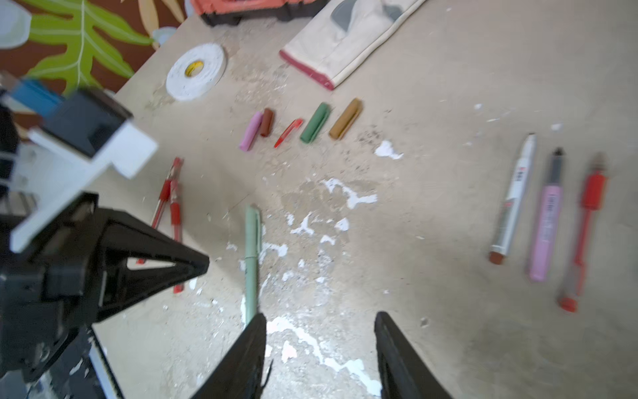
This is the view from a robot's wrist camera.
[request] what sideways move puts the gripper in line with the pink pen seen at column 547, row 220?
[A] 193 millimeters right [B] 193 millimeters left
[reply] A
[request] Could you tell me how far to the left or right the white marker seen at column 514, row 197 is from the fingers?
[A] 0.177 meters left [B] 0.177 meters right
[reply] B
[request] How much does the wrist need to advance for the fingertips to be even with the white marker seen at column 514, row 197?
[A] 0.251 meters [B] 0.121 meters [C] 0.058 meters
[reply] B
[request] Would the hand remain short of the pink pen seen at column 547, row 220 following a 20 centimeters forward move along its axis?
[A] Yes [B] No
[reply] B
